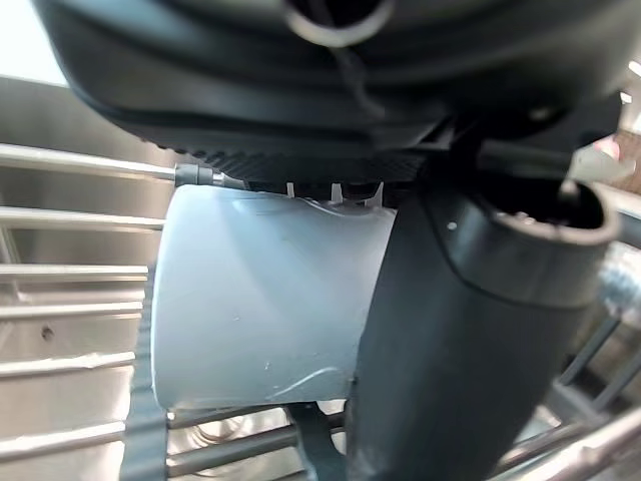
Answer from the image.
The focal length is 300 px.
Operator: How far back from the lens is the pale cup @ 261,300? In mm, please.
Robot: About 77 millimetres
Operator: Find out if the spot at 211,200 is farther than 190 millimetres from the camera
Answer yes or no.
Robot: No
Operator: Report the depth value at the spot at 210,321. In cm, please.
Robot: About 7.4 centimetres
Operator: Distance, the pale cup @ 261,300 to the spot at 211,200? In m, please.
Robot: About 0.030 metres
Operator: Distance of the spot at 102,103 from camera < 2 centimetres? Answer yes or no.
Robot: No
